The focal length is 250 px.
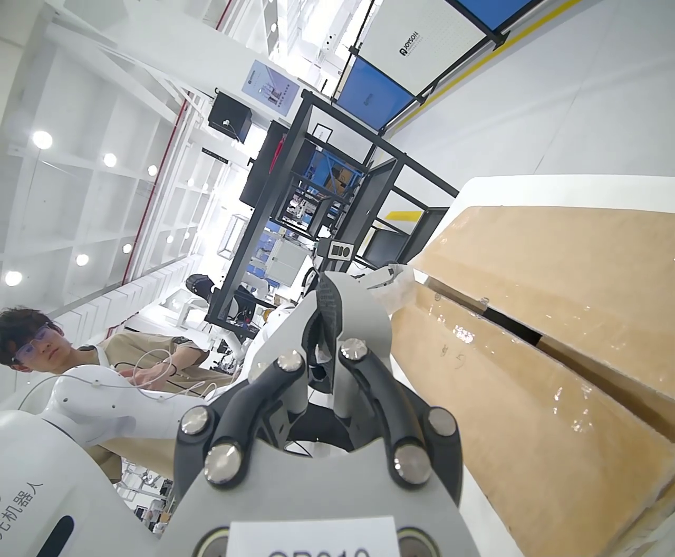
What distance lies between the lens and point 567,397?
158 mm

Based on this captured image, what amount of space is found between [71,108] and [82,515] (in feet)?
14.521

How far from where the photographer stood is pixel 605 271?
0.170 metres

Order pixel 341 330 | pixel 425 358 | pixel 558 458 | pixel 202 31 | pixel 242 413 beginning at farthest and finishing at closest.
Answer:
pixel 202 31
pixel 425 358
pixel 558 458
pixel 341 330
pixel 242 413

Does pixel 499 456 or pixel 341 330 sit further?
pixel 499 456

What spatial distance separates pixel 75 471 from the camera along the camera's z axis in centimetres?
27.9

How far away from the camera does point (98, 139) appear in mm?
3254

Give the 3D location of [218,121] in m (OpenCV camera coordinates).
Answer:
(-1.253, -1.689, 2.835)

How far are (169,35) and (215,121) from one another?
1058 millimetres

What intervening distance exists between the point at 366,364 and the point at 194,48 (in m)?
3.889

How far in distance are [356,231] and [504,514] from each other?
0.760m

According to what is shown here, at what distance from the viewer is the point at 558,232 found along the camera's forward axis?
0.723 feet

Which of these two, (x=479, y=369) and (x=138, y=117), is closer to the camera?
(x=479, y=369)

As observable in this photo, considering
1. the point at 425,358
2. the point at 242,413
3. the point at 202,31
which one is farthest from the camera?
the point at 202,31

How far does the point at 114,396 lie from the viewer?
1.308ft

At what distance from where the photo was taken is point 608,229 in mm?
184

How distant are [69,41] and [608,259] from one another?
4549mm

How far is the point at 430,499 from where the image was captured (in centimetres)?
5.0

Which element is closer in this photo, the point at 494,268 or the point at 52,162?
the point at 494,268

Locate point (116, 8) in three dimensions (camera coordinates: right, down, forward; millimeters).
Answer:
(-2341, -2901, 2461)

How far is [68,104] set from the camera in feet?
9.110

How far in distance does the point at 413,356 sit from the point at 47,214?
15.148 feet

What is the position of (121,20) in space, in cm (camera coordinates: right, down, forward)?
(-227.8, -276.0, 250.1)
